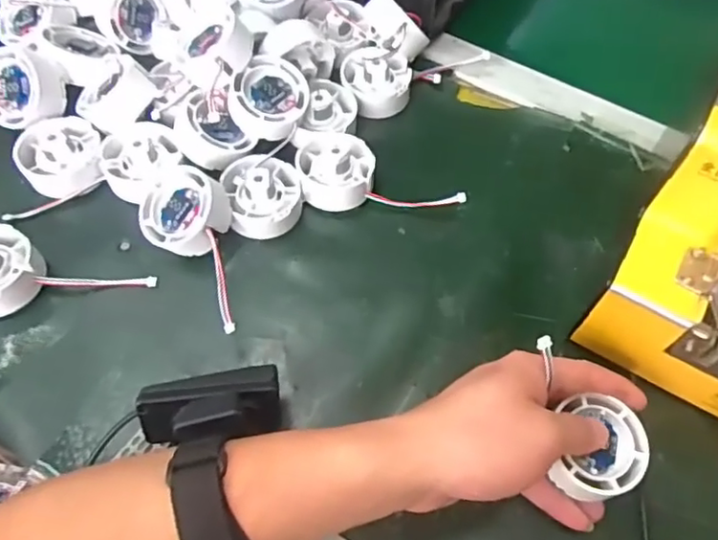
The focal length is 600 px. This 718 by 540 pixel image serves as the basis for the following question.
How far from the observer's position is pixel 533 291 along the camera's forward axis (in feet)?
1.31

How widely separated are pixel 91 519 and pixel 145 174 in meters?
0.23

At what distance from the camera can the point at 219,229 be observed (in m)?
0.40

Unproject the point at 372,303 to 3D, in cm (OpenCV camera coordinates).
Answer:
(0.9, 2.2, 39.5)

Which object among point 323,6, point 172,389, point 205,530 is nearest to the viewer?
point 205,530

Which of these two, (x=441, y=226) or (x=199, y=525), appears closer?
(x=199, y=525)

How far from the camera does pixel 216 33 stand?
1.390ft

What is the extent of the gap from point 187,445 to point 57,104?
0.28 metres

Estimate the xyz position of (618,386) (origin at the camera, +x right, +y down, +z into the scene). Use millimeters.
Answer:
(144, 64, 327)

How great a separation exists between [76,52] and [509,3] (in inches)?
23.85

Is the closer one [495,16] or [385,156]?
[385,156]

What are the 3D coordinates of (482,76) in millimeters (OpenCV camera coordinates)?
(104, -163, 503)

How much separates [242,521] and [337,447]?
51 millimetres

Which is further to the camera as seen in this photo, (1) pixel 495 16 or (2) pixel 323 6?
(1) pixel 495 16

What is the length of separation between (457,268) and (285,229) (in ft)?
0.40

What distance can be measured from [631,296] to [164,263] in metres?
0.29

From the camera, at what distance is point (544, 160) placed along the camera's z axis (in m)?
0.46

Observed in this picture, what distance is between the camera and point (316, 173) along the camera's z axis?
0.43 m

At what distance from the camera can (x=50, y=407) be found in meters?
0.36

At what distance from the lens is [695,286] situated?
0.31 m

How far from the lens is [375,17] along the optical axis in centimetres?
48.3

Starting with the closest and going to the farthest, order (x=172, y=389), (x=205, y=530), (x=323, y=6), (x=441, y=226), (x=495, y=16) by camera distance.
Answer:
(x=205, y=530) < (x=172, y=389) < (x=441, y=226) < (x=323, y=6) < (x=495, y=16)

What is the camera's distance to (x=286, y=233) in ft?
1.39
